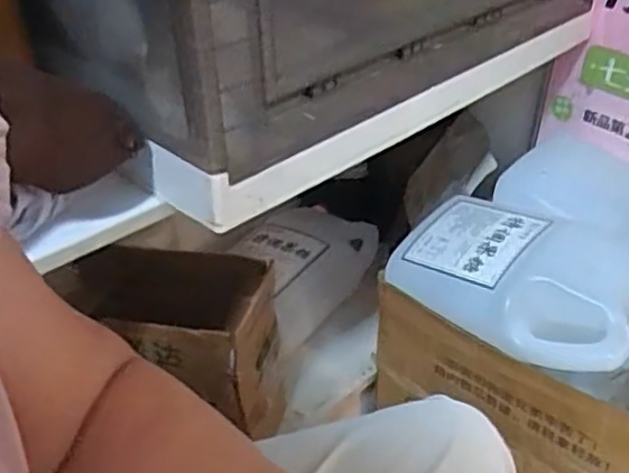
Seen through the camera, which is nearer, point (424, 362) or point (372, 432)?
point (372, 432)

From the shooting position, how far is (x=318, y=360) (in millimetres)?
1085

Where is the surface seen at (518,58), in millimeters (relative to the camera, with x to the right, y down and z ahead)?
(250, -216, 860)

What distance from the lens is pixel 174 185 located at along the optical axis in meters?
0.64

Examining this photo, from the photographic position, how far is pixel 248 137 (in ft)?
2.24

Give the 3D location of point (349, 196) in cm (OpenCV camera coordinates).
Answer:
(6.4, -7.0, 127.1)

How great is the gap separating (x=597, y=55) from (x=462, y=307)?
428 millimetres

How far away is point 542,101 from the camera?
107.5 cm

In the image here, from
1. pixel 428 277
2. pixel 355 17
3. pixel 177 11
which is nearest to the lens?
pixel 177 11

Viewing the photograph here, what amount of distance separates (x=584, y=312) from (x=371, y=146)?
0.31 meters

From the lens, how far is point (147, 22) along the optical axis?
59.3 cm

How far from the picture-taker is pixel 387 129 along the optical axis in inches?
28.13

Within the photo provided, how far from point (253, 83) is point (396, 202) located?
70.7 cm

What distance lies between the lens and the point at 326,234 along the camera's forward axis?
3.932ft

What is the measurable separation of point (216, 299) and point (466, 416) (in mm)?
433

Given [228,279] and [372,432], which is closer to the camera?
[372,432]

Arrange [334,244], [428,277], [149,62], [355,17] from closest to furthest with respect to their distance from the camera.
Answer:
[149,62] → [428,277] → [355,17] → [334,244]

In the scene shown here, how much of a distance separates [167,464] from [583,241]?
63.3 cm

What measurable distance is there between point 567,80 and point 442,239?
1.109 feet

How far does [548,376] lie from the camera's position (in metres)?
0.77

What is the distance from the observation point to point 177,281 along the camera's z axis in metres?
0.91

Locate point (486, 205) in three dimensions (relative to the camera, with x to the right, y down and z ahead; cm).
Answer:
(23.2, -4.1, 93.5)

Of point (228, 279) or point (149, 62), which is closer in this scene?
point (149, 62)
